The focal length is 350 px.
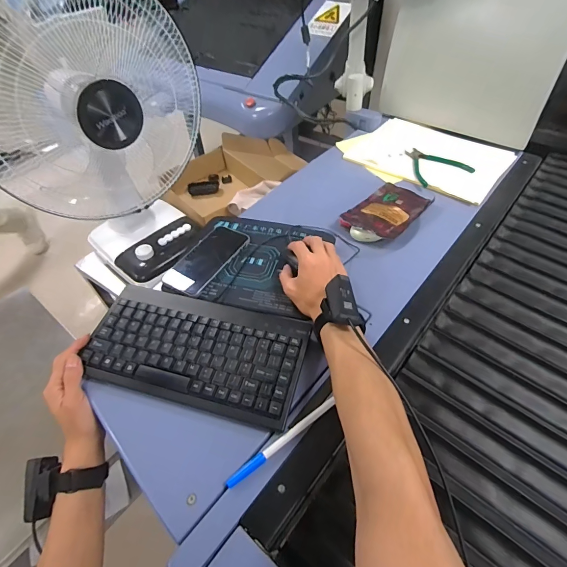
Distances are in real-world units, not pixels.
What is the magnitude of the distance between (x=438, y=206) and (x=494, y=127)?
31.3 cm

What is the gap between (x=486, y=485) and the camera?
379 mm

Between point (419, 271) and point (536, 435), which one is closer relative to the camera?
point (536, 435)

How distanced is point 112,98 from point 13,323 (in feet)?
2.000

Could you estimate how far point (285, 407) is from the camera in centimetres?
40.8

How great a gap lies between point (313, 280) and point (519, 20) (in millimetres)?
715

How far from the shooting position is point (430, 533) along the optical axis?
229mm

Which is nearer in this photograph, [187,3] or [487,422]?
[487,422]

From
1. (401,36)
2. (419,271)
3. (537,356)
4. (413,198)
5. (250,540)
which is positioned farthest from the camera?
(401,36)

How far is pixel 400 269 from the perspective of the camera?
1.901ft

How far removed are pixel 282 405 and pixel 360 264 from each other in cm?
28.7

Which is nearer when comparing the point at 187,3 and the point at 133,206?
the point at 133,206

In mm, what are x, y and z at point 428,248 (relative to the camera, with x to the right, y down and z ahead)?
(255, -61, 605)

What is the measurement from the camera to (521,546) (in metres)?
0.348

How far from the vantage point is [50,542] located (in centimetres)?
40.4

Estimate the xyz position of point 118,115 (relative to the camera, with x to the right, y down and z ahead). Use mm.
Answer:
(-330, -337, 691)

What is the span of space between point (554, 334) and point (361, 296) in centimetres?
27.5

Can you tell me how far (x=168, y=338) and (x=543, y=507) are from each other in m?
0.475

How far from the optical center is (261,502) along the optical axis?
361 mm

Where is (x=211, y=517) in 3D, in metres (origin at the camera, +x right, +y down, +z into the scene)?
(-0.073, 0.238, 0.352)

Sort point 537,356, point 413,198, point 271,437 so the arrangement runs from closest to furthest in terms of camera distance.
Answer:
point 271,437
point 537,356
point 413,198

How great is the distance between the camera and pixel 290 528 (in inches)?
13.96

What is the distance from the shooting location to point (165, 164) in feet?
2.929
